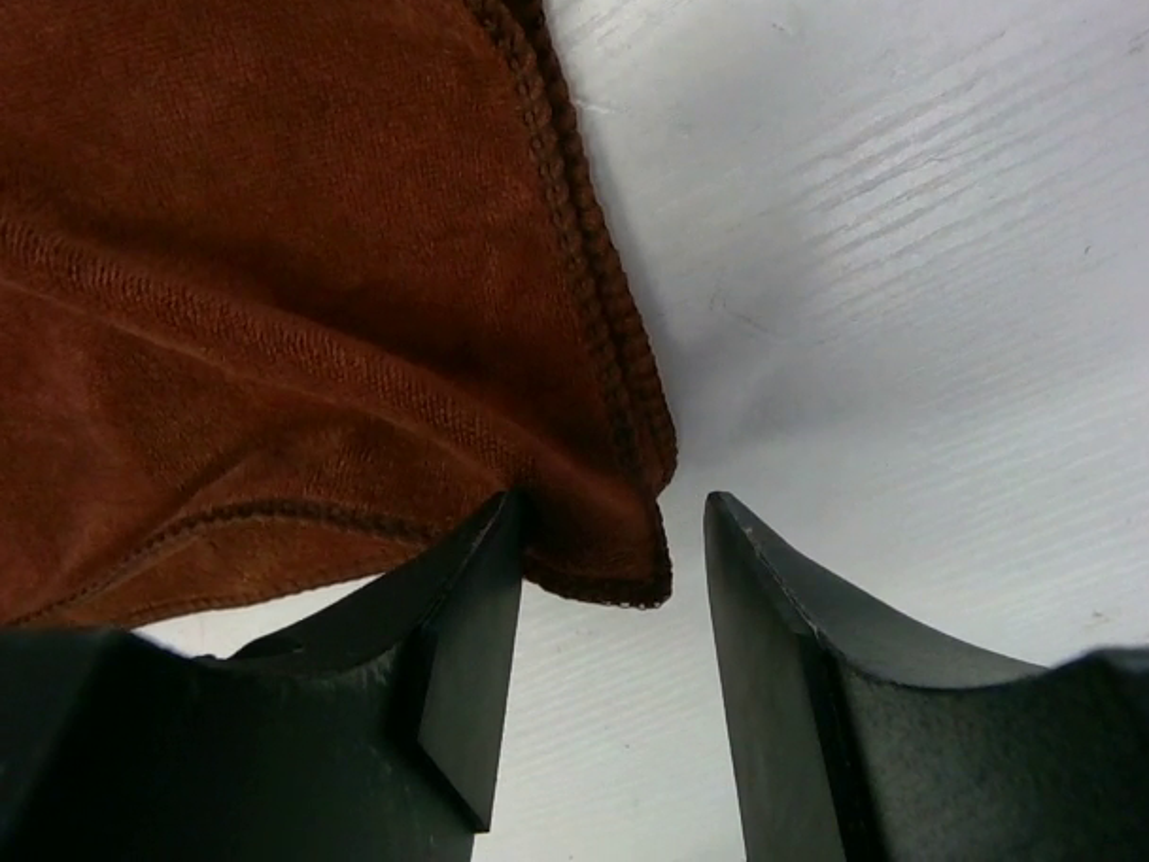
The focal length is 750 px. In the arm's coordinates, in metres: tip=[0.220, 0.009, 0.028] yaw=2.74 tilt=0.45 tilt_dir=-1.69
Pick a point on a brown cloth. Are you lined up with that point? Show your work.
Brown cloth: pixel (316, 309)
Going straight down, the gripper lands at: (612, 509)
Gap right in the picture ≈ -0.065 m
Gap up in the picture ≈ 0.034 m
Picture right, in the arm's axes = (cos(yaw), sin(yaw)) = (cos(2.74), sin(2.74)) = (-0.920, 0.391)
Picture up, in the arm's axes = (-sin(yaw), cos(yaw)) = (-0.391, -0.920)
Move = gap right · picture right + gap up · picture up = -0.065 · (-0.920, 0.391) + 0.034 · (-0.391, -0.920) = (0.047, -0.057) m
New position = tip + move = (0.220, 0.009) + (0.047, -0.057) = (0.267, -0.048) m
Length of the move = √(0.047² + (-0.057)²) = 0.074 m
Lined up (within 0.02 m)? 0.074 ≥ 0.02, so no
